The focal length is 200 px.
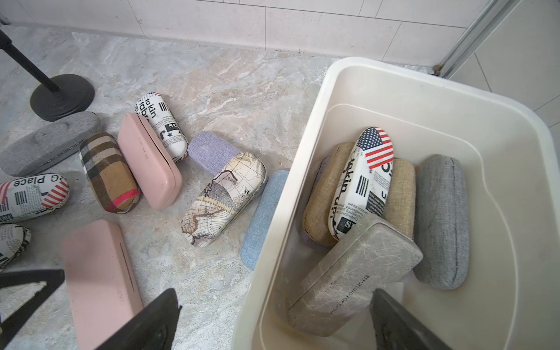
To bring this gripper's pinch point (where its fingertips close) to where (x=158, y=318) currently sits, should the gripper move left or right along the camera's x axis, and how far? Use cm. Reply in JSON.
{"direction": "left", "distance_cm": 4.5}

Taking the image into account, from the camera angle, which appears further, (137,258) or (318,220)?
(137,258)

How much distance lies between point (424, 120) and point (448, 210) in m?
0.11

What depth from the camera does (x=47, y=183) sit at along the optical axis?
0.32m

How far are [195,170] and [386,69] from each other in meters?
0.33

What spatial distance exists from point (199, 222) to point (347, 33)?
0.52m

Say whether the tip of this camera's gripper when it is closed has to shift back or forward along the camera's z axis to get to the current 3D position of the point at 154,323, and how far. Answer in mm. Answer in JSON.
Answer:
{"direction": "back", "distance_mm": 20}

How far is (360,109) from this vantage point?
0.27 metres

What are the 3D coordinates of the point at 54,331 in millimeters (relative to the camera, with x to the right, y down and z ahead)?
(-305, 191, 274)

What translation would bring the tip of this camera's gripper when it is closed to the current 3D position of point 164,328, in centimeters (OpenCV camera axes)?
(-4.5, 0.5, -1.3)

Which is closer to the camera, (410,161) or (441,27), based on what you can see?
(410,161)

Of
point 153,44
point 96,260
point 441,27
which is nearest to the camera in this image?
point 96,260

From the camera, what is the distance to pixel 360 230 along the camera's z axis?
0.663 feet

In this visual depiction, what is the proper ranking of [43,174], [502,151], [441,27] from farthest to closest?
1. [441,27]
2. [43,174]
3. [502,151]

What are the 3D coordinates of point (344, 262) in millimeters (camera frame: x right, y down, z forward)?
(76, 75, 204)

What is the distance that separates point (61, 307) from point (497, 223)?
1.831 feet

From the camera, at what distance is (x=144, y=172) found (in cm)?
31.0

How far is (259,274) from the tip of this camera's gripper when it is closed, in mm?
48

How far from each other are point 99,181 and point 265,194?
272 mm

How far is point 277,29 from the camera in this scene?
47.8 centimetres

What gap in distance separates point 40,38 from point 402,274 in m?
0.92

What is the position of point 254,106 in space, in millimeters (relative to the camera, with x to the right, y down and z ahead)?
(-39, -162, 435)

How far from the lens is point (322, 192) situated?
0.27 metres

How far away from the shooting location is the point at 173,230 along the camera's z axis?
32.7 centimetres

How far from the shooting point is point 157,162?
0.31 m

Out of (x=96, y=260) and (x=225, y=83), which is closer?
(x=96, y=260)

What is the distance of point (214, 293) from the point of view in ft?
0.96
